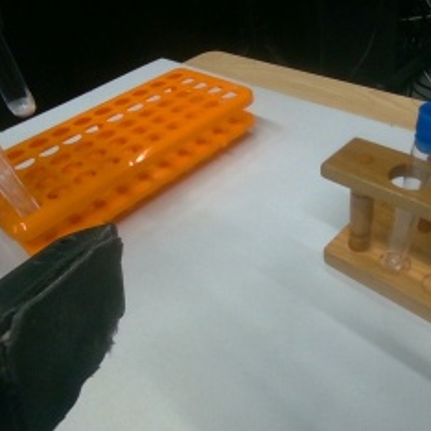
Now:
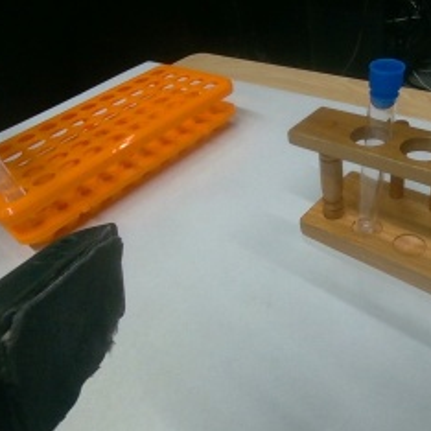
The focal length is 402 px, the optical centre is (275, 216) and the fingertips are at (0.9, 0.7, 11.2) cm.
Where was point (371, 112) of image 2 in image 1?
[415, 154]
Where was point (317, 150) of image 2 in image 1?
[350, 186]
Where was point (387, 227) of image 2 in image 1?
[416, 264]
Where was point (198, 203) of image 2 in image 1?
[215, 221]
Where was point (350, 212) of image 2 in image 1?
[378, 245]
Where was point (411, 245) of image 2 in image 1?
out of view
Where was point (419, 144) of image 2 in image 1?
out of view
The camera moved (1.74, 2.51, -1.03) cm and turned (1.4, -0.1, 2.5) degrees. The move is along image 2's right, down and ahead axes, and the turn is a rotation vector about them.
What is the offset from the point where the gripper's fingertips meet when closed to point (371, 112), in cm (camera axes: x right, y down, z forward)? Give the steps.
In image 1: (415, 154)
Lens distortion: small
Corrected for the turn = (415, 154) rotated by (-1.4, 0.1, -2.5) degrees = (413, 158)
Disparity in y = 158 - 112 = 46 px
Pixels from centre = 158 - 216 = -58 px
Depth = (focal length · move down - pixels from centre · move ahead) / disparity = (402 · 2.51 - (-58) · (-1.03)) / 46 = (1009.02 - 59.74) / 46 = 949.28 / 46 = 20.6 cm
Right of the camera = (x - centre x) · depth / focal length = (371 - 275) · 20.6 / 402 = 4.9 cm
Down from the camera = (y - centre y) · depth / focal length = (112 - 216) · 20.6 / 402 = -5.3 cm
From the fingertips = (right, down, depth) - fingertips = (4.9, -5.3, 20.6) - (0.9, 0.7, 11.2) = (4.0, -6.0, 9.4) cm
Between the fingers? no
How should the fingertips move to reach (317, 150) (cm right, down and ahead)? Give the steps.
In image 1: (350, 186)
Lens distortion: small
Corrected for the turn = (350, 186) rotated by (-1.4, 0.1, -2.5) degrees = (349, 193)
Disparity in y = 193 - 150 = 43 px
Pixels from centre = 193 - 216 = -23 px
Depth = (focal length · move down - pixels from centre · move ahead) / disparity = (402 · 2.51 - (-23) · (-1.03)) / 43 = (1009.02 - 23.69) / 43 = 985.33 / 43 = 22.9 cm
Right of the camera = (x - centre x) · depth / focal length = (317 - 275) · 22.9 / 402 = 2.4 cm
Down from the camera = (y - centre y) · depth / focal length = (150 - 216) · 22.9 / 402 = -3.8 cm
From the fingertips = (right, down, depth) - fingertips = (2.4, -3.8, 22.9) - (0.9, 0.7, 11.2) = (1.5, -4.5, 11.7) cm
Between the fingers? no
